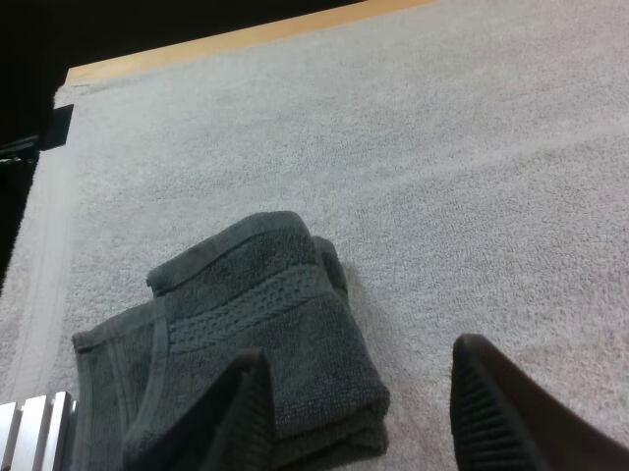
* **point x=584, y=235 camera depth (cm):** 32.2
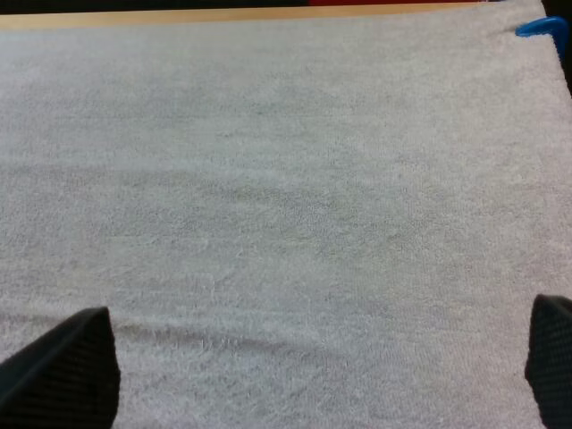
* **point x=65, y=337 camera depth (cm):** 8.5
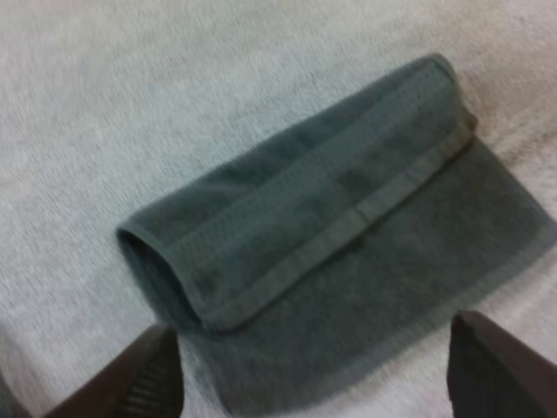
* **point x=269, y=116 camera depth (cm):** 32.3
